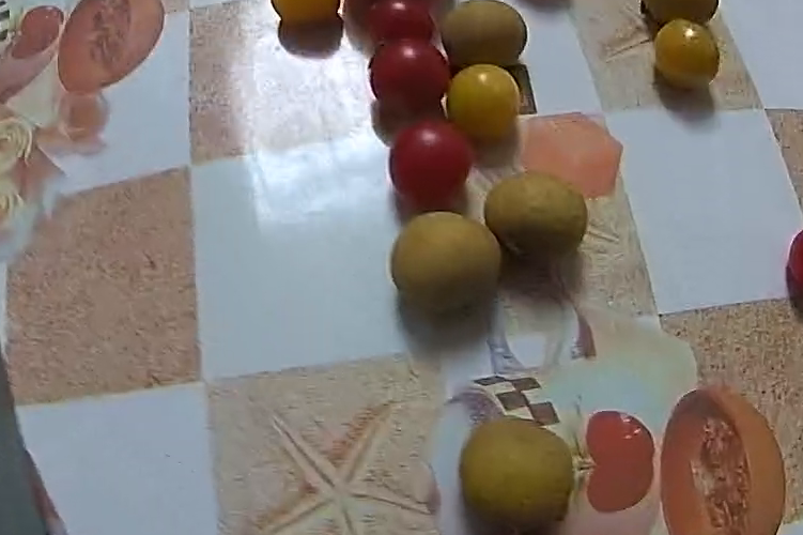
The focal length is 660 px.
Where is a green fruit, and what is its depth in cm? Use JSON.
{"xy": [518, 468], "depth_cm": 14.5}
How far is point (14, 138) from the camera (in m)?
0.19
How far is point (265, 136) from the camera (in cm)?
18.8
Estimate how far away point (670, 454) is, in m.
0.17
